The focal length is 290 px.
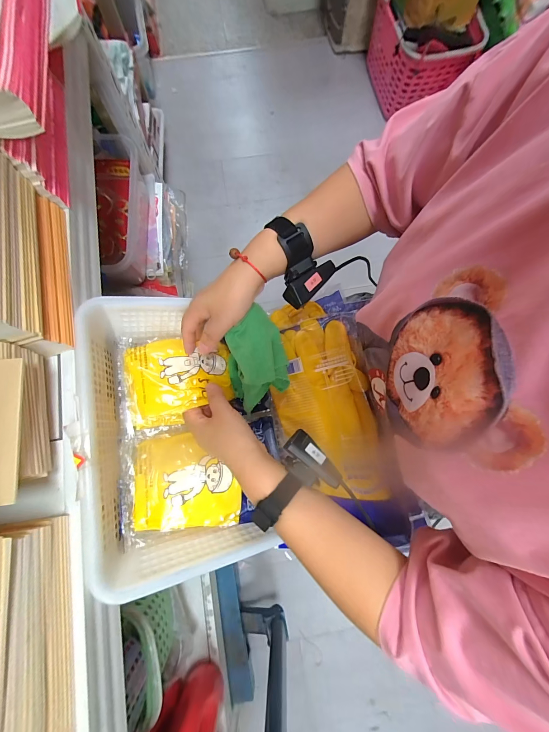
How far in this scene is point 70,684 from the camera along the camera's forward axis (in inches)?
11.01

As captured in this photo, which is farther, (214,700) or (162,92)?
(162,92)

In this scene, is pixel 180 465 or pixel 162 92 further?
pixel 162 92

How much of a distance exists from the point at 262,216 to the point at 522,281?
1053 mm

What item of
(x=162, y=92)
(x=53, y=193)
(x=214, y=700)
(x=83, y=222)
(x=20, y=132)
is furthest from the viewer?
(x=162, y=92)

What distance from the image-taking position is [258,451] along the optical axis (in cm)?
32.9

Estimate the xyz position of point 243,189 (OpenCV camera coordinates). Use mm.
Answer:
(-113, -651, 1083)

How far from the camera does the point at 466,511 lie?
192mm

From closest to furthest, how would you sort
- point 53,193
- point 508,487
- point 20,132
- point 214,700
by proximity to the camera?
point 508,487 → point 20,132 → point 53,193 → point 214,700

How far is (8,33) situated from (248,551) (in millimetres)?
576

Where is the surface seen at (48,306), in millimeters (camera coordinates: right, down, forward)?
(-243, -63, 315)

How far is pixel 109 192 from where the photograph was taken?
25.84 inches

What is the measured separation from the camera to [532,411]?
0.173 meters

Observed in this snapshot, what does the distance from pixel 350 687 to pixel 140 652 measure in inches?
29.32

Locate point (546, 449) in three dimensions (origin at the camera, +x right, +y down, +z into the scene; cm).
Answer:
(15.5, 4.7, 16.7)

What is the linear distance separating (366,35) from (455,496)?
1683 mm

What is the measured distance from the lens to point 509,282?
0.590 ft

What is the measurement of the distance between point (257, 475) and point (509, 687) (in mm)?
223

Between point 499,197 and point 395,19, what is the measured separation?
129.5cm

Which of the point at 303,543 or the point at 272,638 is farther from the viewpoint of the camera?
the point at 272,638

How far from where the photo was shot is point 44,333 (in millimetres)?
305

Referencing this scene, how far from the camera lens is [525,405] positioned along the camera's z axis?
0.174 meters

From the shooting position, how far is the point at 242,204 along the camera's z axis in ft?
3.551
